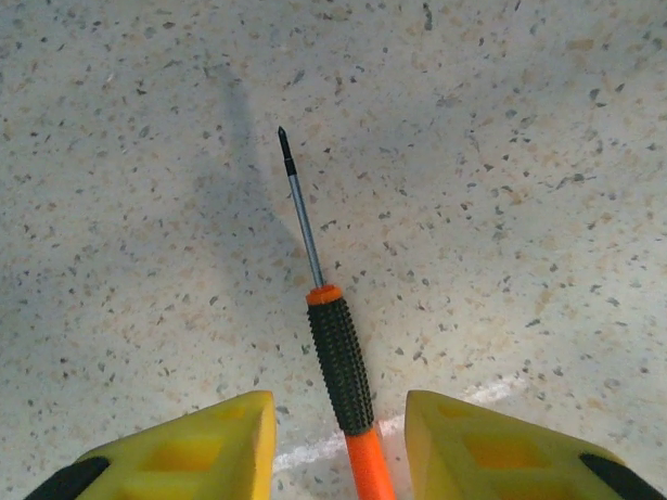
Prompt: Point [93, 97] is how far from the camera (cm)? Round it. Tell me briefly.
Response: Point [93, 97] has a depth from the camera of 14 cm.

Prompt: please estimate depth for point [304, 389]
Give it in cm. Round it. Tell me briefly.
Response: Measured from the camera, point [304, 389] is 14 cm away.

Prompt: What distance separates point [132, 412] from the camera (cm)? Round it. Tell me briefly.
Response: The distance between the lens and point [132, 412] is 15 cm.

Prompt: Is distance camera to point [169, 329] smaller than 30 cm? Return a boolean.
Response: True

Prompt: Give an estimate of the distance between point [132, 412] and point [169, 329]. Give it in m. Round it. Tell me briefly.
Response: From point [132, 412] to point [169, 329] it is 0.03 m.

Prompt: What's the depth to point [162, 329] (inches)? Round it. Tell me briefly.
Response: The depth of point [162, 329] is 6 in.

